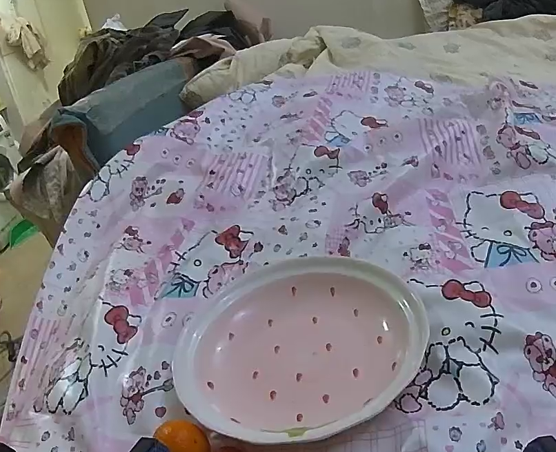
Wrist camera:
Depth difference? the point at (385, 69) vs. the point at (394, 358). Use a full sentence. The offset in depth of the point at (385, 69) relative to the point at (394, 358) is 57.4 cm.
If I'm looking through this camera, how far away is the point at (512, 13)? Use a full sentence. From where the picture was taken, the point at (512, 13) is about 120.9 cm away.
Give me the depth of the point at (76, 395). Use a full sentence. The point at (76, 395) appears at a camera distance of 31.5 cm.
Give the 3D distance separating the point at (76, 395) and the point at (512, 13). Use a full sentence. The point at (76, 395) and the point at (512, 13) are 160.0 cm apart.
I want to know how far the point at (110, 358) is from the camera. Use a full sentence. The camera sees the point at (110, 358) at a depth of 35.8 cm.
Tell me the distance from the viewpoint to the point at (10, 117). Use a full sentence. The z-distance from the camera to the point at (10, 117) is 257.5 cm.
How far apart, point to point, are the point at (110, 358) and the point at (385, 69)? Use a full sentence. A straight line from the point at (110, 358) to the point at (385, 69) would be 78.0 cm long.
